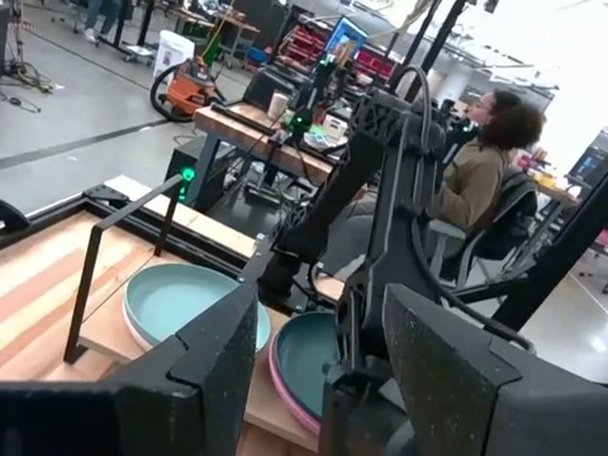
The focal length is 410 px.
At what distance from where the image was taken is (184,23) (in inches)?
178.83

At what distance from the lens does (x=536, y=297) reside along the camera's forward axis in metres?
0.638

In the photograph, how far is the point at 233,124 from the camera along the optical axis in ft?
5.560

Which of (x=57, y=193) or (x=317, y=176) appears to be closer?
(x=317, y=176)

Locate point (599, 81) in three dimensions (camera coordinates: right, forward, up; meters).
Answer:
(2.801, 3.962, 1.387)

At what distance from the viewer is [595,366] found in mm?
3094

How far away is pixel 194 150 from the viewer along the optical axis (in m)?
2.350

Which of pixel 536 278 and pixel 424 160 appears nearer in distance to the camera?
pixel 424 160

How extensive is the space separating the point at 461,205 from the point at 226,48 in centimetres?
353.2

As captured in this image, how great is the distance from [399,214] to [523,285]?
0.391 m

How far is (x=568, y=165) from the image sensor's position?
4.271 m

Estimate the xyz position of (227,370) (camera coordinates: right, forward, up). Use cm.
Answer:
(-1.3, 6.8, -2.4)

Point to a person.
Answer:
[489,165]

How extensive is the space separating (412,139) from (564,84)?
4.563 m

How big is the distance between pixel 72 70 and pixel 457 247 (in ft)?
13.801

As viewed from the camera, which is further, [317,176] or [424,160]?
[317,176]

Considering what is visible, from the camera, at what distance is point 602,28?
12.511ft

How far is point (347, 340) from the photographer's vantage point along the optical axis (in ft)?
1.016
